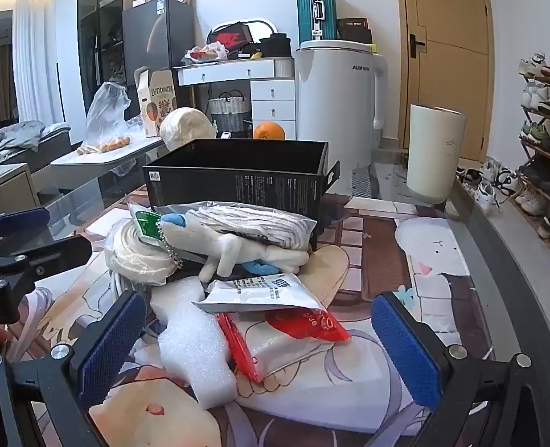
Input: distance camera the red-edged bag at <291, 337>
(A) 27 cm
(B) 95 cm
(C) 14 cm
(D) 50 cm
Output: C
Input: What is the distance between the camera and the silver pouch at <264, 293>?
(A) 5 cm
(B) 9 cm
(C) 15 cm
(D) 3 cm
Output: C
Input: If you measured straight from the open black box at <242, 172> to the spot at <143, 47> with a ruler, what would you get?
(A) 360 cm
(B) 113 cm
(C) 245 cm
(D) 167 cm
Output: C
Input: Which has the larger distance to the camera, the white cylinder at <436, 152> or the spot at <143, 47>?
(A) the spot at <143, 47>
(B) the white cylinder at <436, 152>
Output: A
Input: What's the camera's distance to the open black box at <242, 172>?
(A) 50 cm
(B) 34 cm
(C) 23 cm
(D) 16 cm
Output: C
